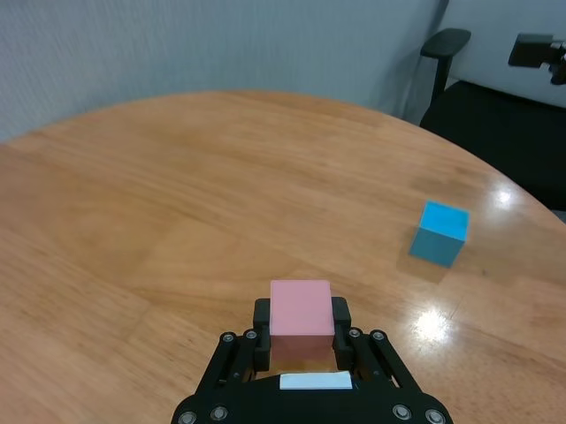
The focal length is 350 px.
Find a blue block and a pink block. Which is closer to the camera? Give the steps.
Blue block: pixel (440, 236), depth: about 23.0 cm
Pink block: pixel (302, 321), depth: about 16.0 cm
Depths: 16.0 < 23.0
Closer: pink block
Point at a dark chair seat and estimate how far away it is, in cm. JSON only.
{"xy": [516, 132], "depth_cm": 93.0}
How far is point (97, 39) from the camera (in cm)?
38.5
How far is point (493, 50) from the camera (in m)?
1.026
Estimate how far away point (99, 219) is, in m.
0.284
